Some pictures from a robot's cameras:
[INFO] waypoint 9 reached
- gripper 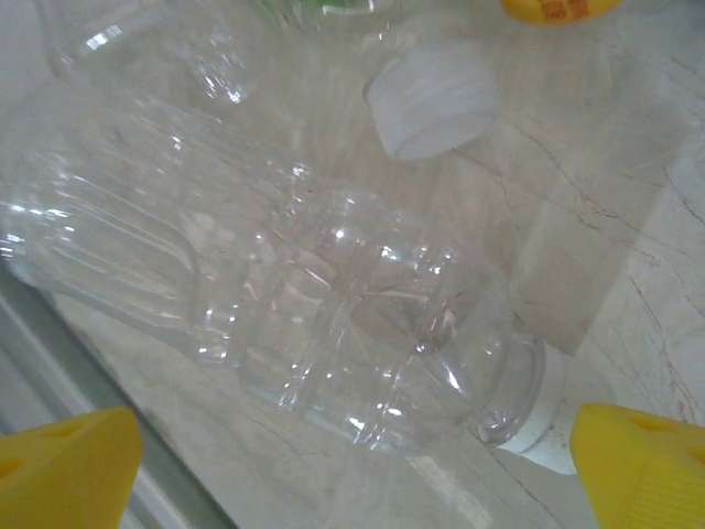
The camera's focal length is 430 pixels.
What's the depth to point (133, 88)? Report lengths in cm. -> 17.2cm.
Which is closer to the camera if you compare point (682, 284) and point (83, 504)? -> Point (83, 504).
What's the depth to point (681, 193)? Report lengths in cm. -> 12.5cm.
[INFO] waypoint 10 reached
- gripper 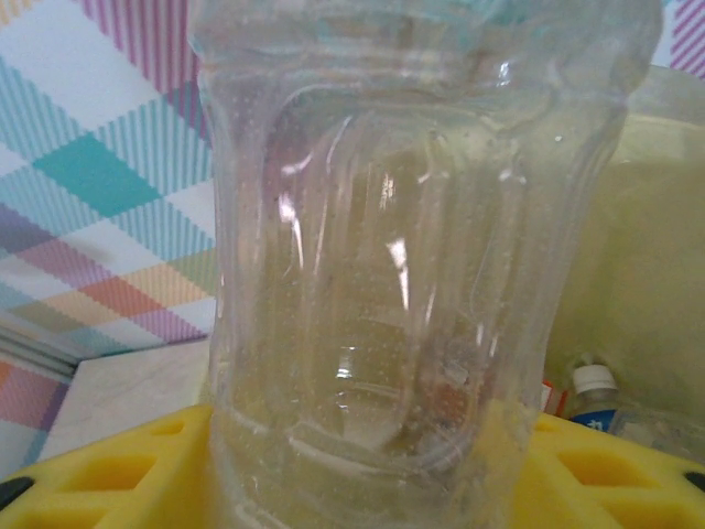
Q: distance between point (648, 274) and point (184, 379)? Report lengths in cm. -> 60.5cm.
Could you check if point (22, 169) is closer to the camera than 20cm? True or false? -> False.
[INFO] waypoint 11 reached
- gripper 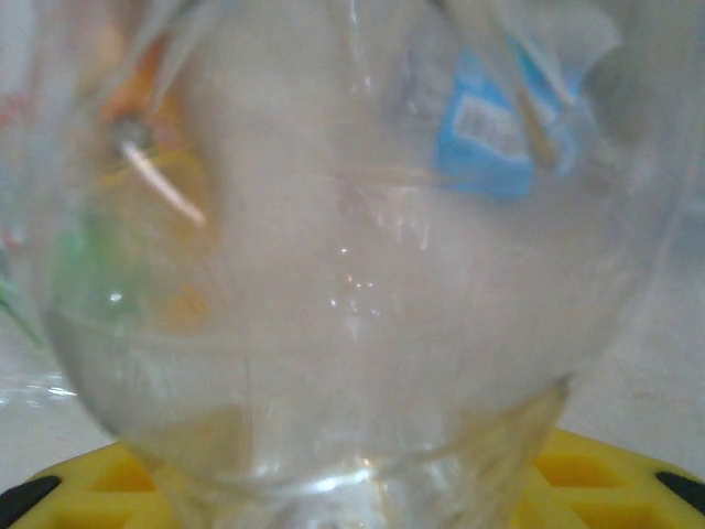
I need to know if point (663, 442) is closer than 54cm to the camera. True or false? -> True.
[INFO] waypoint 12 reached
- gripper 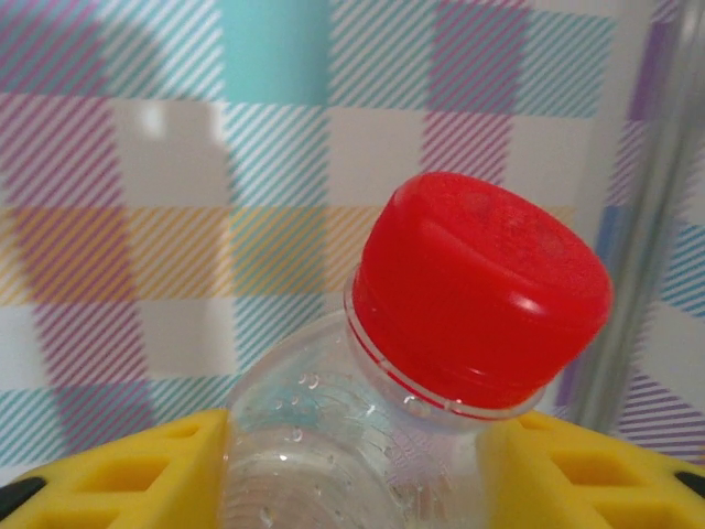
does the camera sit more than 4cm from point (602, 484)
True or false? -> True.
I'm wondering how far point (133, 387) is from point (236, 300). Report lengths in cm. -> 13.7cm.
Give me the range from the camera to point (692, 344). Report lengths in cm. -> 43.8cm.
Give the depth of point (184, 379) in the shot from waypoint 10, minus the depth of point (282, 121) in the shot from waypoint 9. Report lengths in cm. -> 49.1cm.
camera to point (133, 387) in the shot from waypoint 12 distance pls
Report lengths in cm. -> 42.5cm.
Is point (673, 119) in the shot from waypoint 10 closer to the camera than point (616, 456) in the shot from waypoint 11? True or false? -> False.
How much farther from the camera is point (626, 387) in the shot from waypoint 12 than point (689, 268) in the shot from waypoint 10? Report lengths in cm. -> 30.6cm.
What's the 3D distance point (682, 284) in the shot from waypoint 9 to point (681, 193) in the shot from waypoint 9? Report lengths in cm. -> 2.7cm.
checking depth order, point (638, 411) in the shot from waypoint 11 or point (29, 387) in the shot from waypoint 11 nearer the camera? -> Point (638, 411) in the shot from waypoint 11.
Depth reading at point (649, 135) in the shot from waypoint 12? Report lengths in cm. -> 43.1cm.
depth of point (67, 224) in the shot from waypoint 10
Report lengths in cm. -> 48.6cm.
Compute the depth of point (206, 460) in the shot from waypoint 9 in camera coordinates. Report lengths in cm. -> 16.9cm.
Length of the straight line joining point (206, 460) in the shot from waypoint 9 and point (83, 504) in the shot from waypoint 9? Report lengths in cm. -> 10.1cm.
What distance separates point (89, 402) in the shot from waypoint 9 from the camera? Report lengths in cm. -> 18.0cm.
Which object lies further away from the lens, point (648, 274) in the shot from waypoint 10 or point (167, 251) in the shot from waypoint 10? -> Point (167, 251) in the shot from waypoint 10.
